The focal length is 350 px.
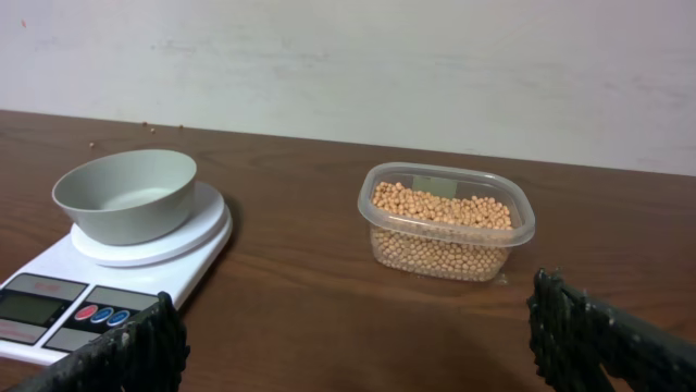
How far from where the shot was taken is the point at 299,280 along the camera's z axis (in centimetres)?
33.9

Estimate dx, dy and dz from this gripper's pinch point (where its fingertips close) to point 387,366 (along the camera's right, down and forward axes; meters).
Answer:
(0.033, 0.096, 0.172)

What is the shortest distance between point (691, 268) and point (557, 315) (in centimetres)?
43.3

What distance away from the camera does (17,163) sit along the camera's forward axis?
523mm

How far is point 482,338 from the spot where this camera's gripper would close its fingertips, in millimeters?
241

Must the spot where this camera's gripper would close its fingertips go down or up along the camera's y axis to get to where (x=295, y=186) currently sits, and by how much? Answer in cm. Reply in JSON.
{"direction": "up", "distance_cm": 4.5}

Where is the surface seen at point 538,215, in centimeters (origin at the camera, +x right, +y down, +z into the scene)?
(24.9, 2.7, 45.0)

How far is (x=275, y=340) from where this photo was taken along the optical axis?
283 mm

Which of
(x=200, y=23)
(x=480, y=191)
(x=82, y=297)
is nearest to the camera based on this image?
(x=82, y=297)

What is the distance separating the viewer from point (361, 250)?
38.0 cm

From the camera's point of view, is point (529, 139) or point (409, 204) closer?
point (409, 204)

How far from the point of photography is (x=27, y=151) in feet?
1.82

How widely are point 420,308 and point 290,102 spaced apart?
1.384 ft

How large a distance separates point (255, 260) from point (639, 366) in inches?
13.17

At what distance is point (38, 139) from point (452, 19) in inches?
27.71

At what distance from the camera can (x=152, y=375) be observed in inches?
3.45

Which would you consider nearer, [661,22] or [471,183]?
[471,183]

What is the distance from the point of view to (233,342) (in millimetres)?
280

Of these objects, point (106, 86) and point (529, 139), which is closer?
point (529, 139)

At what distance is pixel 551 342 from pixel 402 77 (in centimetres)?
52.3

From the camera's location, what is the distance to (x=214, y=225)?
35.2 cm

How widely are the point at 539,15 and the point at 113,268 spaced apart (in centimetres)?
59.0

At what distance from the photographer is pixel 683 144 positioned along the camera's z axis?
530 millimetres

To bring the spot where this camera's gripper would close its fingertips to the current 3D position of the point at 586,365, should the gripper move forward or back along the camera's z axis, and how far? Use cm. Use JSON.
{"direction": "back", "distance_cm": 2.7}

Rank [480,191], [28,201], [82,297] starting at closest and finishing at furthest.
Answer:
1. [82,297]
2. [480,191]
3. [28,201]

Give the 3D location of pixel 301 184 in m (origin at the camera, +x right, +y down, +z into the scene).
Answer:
(-0.060, -0.013, 0.497)

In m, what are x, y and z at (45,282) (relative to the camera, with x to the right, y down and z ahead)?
(-0.255, 0.075, 0.298)
